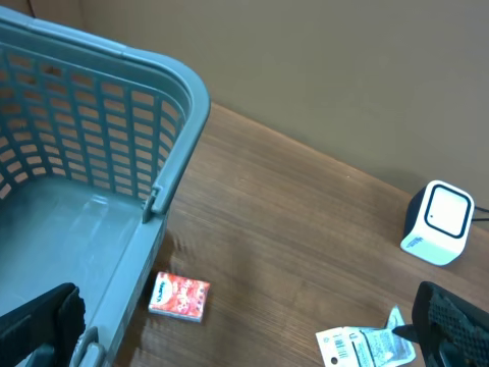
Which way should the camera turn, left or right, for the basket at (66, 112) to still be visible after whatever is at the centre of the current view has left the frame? Left
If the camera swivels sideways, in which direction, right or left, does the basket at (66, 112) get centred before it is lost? Left
